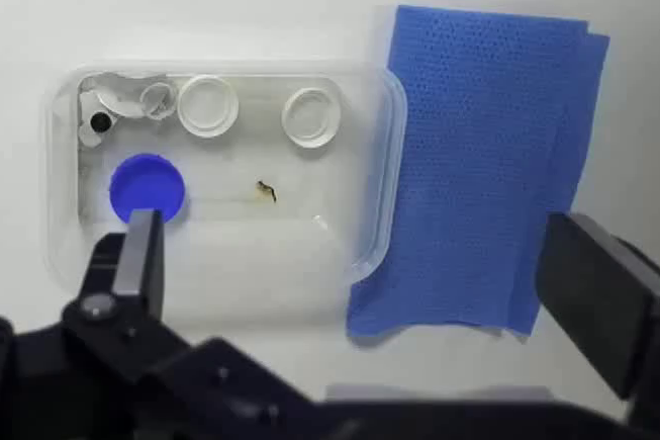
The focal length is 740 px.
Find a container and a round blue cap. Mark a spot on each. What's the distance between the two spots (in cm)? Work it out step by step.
Container: pixel (278, 230), depth: about 41.1 cm
Round blue cap: pixel (148, 187), depth: about 37.9 cm
Difference in the image plane: about 7.3 cm
Depth difference = 41.1 - 37.9 = 3.2 cm
Distance = sqrt(difference in the image plane^2 + depth difference^2) = sqrt(7.3^2 + 3.2^2) = 8.0 cm
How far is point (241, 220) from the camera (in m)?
0.404
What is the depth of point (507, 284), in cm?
44.7
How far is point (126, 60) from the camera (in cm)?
36.1
